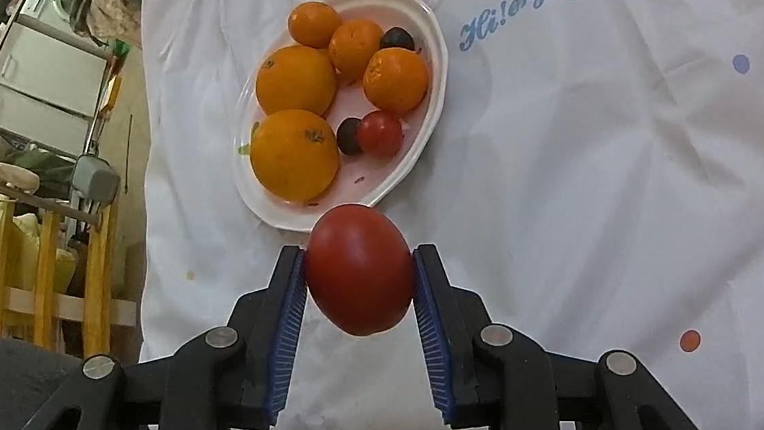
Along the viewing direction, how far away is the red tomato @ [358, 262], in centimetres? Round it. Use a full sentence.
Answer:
The distance between the lens and the red tomato @ [358, 262] is 11 centimetres.
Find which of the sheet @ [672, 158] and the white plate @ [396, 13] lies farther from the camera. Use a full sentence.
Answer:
Of the sheet @ [672, 158] and the white plate @ [396, 13], the more remote from the camera is the white plate.
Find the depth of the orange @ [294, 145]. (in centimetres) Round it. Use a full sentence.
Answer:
The orange @ [294, 145] sits 27 centimetres from the camera.
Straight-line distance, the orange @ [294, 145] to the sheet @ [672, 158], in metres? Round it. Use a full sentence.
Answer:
The estimated distance from the sheet @ [672, 158] to the orange @ [294, 145] is 0.22 metres.
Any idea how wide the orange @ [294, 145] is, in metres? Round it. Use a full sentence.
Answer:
The orange @ [294, 145] is roughly 0.06 metres across.
